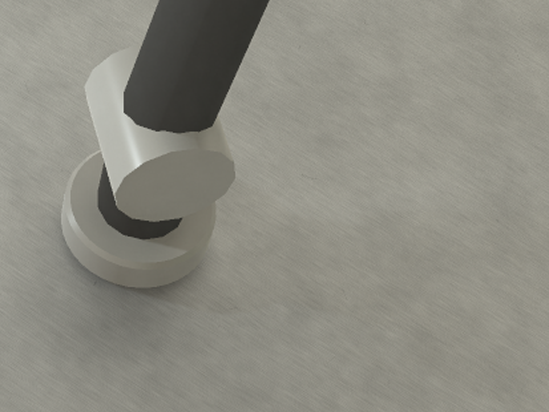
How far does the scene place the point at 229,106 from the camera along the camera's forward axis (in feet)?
5.402

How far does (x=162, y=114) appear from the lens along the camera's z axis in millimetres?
1383

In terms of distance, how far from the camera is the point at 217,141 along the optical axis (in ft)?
4.631

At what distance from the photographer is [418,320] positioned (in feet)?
5.118

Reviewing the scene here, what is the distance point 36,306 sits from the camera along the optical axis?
1.496m

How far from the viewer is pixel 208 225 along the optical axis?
1.529 meters

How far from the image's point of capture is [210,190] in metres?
1.447

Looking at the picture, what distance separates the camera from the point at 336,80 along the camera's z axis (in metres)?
1.687

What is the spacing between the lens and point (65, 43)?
1651 mm
